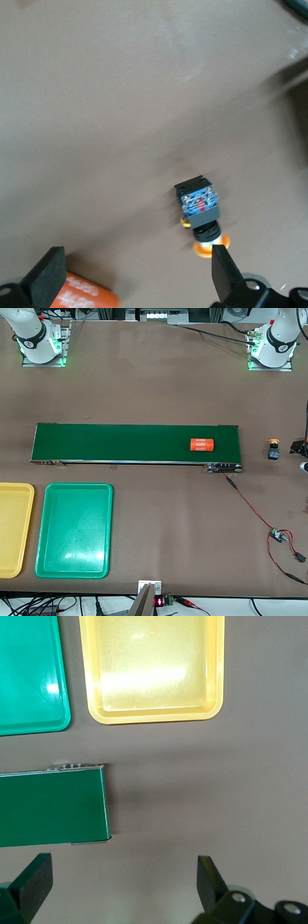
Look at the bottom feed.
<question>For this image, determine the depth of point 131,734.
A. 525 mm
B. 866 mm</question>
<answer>A. 525 mm</answer>
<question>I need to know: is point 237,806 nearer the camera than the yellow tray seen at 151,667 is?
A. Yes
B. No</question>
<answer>B. No</answer>
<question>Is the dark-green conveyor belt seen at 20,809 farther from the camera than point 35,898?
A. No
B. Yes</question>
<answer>B. Yes</answer>
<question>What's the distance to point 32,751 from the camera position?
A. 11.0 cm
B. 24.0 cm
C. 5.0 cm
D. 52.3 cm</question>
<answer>D. 52.3 cm</answer>
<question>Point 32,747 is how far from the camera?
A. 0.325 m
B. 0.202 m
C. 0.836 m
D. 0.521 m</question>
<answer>D. 0.521 m</answer>
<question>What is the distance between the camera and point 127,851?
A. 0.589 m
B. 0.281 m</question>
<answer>A. 0.589 m</answer>
